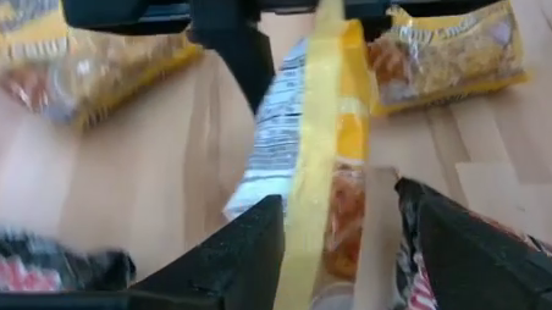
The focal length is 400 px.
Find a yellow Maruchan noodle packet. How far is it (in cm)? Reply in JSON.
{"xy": [308, 158], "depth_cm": 11.8}
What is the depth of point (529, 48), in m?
0.352
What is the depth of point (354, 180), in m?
0.120
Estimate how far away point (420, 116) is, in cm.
30.4
